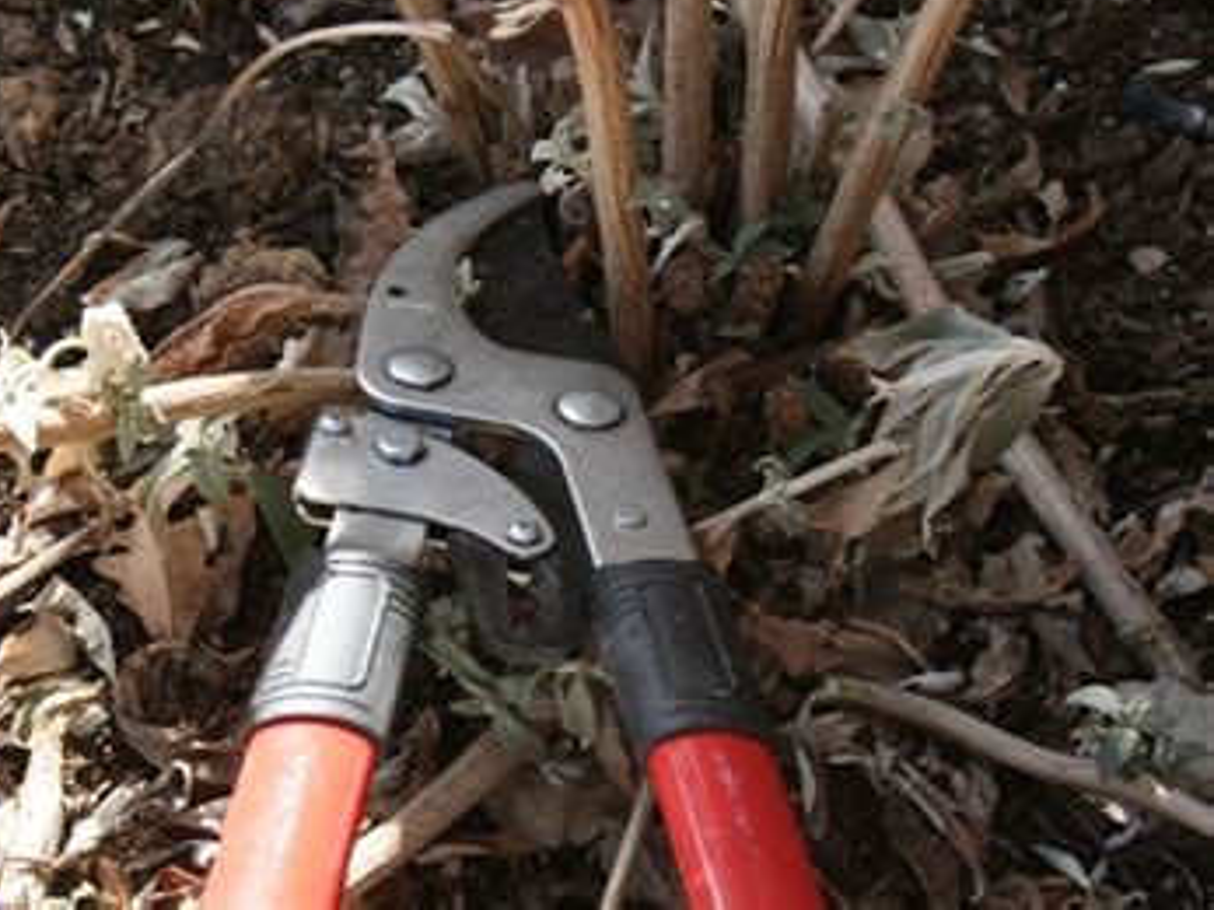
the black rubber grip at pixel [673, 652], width approx. 4.8 centimeters
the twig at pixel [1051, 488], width approx. 1.6 centimeters
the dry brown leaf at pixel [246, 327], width approx. 2.8 centimeters
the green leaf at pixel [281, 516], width approx. 1.3 centimeters
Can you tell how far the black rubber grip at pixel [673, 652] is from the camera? approx. 137.3 centimeters
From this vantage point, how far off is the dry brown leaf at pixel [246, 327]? approx. 153.0 centimeters
